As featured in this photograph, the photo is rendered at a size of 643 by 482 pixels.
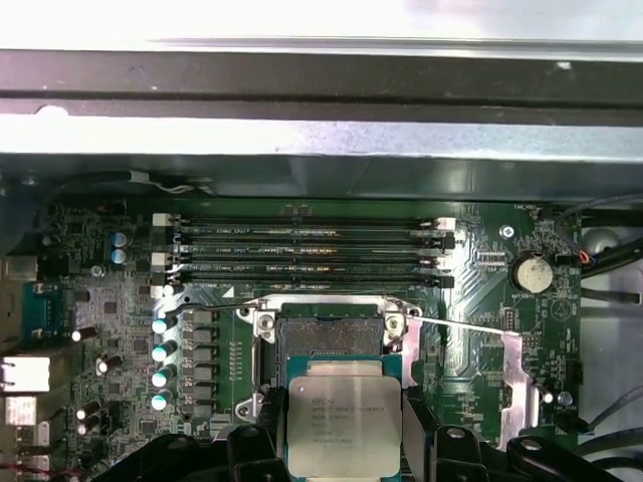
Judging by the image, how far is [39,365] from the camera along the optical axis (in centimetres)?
19.2

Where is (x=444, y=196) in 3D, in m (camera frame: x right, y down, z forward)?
(0.066, -0.027, 0.211)

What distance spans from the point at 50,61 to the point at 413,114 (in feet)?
0.217

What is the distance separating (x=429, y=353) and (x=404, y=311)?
0.029 metres

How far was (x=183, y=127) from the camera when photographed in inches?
2.83

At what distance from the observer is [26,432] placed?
0.671 feet

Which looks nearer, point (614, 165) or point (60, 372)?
point (614, 165)

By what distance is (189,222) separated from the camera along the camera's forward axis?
0.714 ft

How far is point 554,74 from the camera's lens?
2.82 inches

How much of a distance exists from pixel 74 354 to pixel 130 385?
34 mm

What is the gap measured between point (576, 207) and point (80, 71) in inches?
8.84

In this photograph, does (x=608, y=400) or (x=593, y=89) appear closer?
(x=593, y=89)

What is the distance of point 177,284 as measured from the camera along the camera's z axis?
21.6 centimetres

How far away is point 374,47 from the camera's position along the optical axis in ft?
0.793

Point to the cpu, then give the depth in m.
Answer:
[344,423], 0.150 m

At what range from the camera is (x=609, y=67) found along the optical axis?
0.072 metres

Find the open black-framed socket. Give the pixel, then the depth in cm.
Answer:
(327, 336), 21.9 cm

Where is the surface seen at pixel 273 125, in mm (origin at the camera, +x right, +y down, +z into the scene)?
(-8, -22, 72)
